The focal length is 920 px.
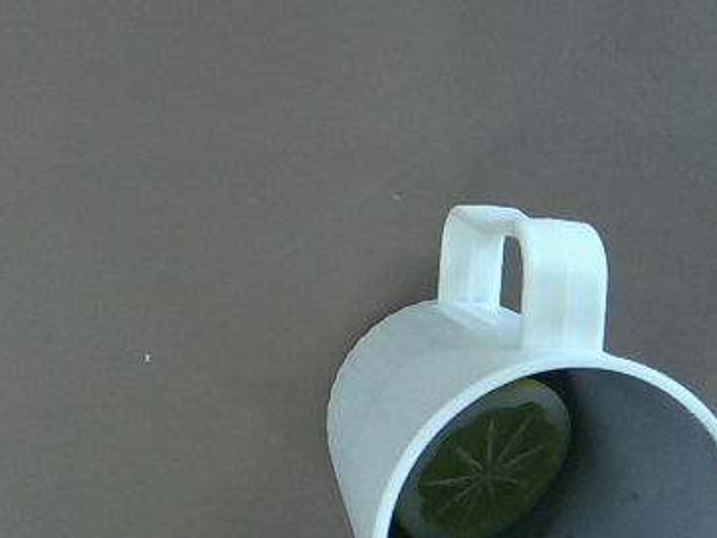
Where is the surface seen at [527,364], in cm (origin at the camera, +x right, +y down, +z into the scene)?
(3.6, 2.1, 20.4)

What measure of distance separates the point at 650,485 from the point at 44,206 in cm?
16.9

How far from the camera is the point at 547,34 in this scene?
0.840 ft

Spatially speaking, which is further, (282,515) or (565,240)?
(282,515)

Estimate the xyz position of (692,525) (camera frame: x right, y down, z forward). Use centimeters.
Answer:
(7.9, 6.1, 23.1)

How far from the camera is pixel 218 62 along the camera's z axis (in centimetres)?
23.6

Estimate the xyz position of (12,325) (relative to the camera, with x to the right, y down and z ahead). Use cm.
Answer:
(-9.3, 1.5, 24.3)

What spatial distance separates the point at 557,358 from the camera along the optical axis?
0.207 meters

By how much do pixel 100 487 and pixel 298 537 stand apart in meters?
0.057

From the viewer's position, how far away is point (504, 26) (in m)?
0.253

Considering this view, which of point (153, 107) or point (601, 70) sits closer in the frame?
point (153, 107)

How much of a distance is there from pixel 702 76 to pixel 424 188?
84mm

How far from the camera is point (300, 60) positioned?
0.787 feet

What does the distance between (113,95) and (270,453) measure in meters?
0.107

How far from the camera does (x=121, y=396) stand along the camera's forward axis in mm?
250

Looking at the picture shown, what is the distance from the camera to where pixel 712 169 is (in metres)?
0.270

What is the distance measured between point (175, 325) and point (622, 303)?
126mm

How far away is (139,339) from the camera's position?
9.76 inches

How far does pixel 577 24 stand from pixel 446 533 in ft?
0.466

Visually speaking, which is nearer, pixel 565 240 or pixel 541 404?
pixel 565 240

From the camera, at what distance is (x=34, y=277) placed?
0.240 meters
